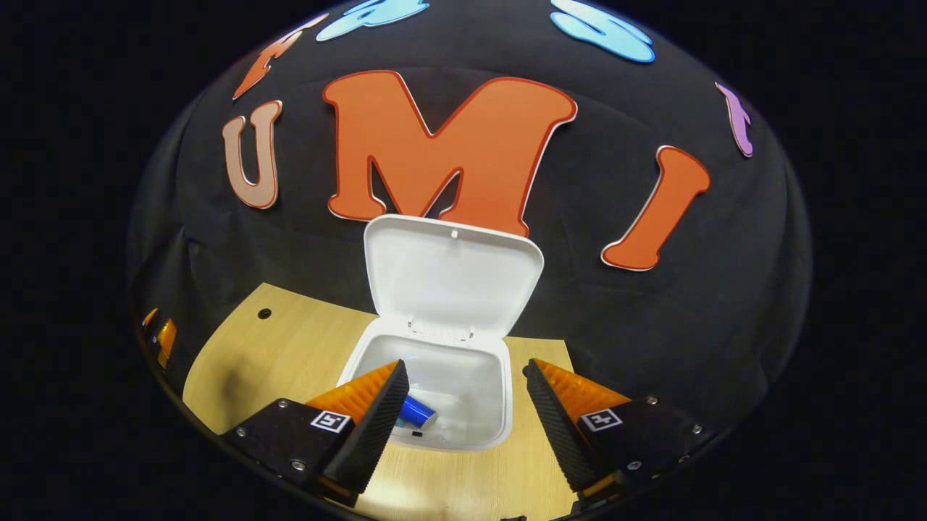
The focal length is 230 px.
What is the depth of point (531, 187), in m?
0.30
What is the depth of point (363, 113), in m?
0.23
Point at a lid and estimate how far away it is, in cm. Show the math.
Position in the image: (452, 272)
Edges: (366, 263), (532, 292)
Size in the image = √((532 - 366)² + (292 - 263)²) = 169 px
True size ≈ 19.1 cm
Depth = focal length × true size / size in the image = 230 × 19.1 / 169 = 26.0 cm
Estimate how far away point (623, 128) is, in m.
0.21
